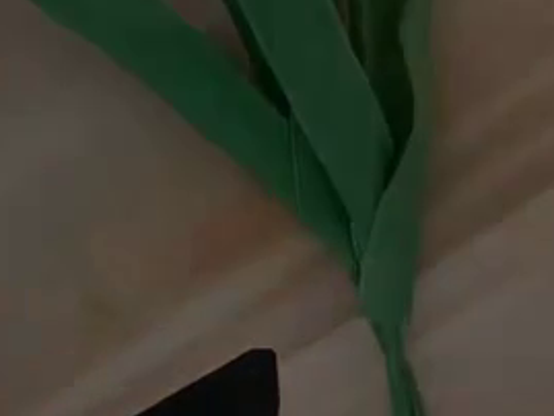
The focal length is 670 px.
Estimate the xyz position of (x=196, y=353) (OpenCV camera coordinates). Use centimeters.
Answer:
(-1.9, 3.6, 17.0)

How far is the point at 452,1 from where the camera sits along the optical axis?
148 millimetres

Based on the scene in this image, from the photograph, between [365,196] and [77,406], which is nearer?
[365,196]

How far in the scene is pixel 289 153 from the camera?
0.507 ft

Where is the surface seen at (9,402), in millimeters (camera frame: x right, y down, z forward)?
(-66, 49, 178)

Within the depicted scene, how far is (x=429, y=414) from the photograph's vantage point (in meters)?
0.165

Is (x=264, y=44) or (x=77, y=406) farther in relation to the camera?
(x=77, y=406)

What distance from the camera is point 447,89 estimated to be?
0.151 m

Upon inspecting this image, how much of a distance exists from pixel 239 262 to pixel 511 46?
0.081 meters

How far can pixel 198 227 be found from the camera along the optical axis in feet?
0.538

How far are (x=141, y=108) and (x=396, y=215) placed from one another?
0.204 ft

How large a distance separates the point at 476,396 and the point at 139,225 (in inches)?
3.67

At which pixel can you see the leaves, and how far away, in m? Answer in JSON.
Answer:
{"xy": [293, 87], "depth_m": 0.147}

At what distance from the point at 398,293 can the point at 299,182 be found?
0.116ft

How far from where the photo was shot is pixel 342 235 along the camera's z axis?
157mm

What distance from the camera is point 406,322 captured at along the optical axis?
0.161m

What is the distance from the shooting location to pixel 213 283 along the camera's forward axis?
6.54 inches
